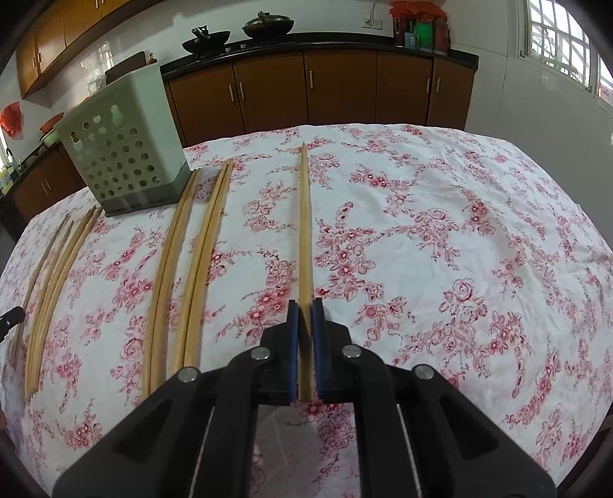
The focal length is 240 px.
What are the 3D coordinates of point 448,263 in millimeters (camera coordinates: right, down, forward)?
(101, 9, 144)

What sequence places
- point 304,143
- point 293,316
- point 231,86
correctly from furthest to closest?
point 231,86 > point 304,143 > point 293,316

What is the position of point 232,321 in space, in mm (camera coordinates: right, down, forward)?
(-43, 42, 129)

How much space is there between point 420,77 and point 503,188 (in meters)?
1.344

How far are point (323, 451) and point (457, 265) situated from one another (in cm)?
14.3

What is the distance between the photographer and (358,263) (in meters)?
0.151

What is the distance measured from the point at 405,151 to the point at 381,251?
17.7 centimetres

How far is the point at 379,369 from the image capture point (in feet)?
0.225

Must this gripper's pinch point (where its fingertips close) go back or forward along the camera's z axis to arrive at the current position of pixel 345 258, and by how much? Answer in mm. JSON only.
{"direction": "forward", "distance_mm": 25}

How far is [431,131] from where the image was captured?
311 mm

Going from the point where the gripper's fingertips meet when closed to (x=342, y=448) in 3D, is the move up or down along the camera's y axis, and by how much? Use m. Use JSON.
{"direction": "down", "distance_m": 0.057}

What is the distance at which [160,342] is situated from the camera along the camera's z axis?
0.116 meters

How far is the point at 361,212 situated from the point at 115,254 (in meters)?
0.230

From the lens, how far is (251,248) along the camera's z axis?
0.544ft

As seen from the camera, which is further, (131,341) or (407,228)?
(407,228)

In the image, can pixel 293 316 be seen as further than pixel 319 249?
No

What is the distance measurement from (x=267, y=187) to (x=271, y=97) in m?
1.186

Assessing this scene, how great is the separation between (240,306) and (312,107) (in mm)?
1336

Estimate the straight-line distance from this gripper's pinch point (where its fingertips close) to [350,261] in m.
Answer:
0.047

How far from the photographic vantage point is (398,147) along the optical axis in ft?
0.872

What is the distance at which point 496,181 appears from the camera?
218 mm

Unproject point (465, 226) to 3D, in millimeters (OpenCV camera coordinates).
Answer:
(136, -20, 166)

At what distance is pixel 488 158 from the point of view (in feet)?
0.863

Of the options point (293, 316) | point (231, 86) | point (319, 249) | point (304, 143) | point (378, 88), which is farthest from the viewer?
point (378, 88)

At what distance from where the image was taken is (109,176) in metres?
0.177

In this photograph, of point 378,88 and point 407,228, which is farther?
point 378,88

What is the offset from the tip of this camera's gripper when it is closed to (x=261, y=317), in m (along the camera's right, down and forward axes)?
(-0.026, 0.002, 0.001)
